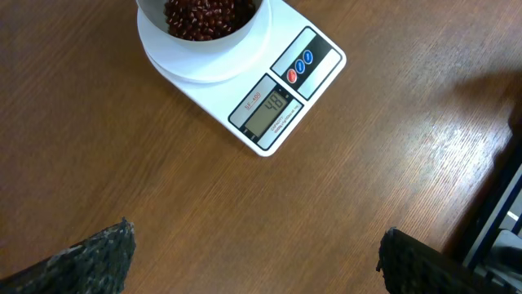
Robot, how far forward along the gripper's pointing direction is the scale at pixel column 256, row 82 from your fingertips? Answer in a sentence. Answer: In the pointing direction, the distance still to close between the jaws and the scale at pixel column 256, row 82 is 22.1 cm.
